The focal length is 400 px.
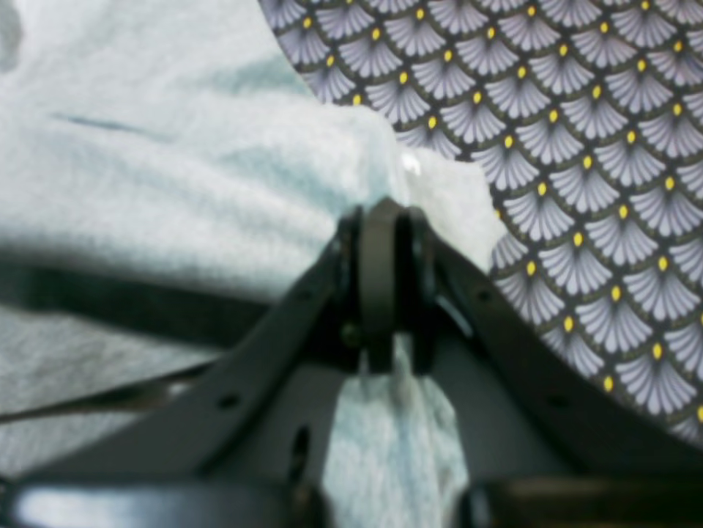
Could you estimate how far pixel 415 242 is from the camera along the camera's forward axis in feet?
0.324

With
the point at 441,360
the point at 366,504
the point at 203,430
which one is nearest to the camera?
the point at 203,430

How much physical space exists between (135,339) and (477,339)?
5.33 inches

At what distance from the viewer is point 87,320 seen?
16.2 centimetres

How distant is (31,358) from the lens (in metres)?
0.163

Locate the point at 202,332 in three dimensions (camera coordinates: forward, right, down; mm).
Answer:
(159, -55, 26)

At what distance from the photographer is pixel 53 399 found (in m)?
0.163

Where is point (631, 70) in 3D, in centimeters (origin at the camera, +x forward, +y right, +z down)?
(18.5, 14.0, -9.7)

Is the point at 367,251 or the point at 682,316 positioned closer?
the point at 367,251

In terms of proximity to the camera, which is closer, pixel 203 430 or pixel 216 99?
pixel 203 430

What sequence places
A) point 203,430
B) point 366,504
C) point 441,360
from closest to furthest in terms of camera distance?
point 203,430
point 441,360
point 366,504

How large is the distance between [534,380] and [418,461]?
99 millimetres

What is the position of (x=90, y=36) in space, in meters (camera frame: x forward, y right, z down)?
(0.192, -0.116, -0.102)

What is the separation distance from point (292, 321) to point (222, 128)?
12.5 centimetres

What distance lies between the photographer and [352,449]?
0.151 meters

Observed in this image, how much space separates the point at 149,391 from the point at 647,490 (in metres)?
0.158

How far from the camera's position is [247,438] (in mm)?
56

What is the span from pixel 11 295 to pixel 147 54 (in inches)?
4.48

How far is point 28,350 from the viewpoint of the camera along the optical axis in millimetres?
163

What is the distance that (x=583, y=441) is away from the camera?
0.159 ft

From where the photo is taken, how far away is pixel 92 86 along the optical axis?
0.186m

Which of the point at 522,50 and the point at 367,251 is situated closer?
the point at 367,251

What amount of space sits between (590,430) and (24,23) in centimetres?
26.0
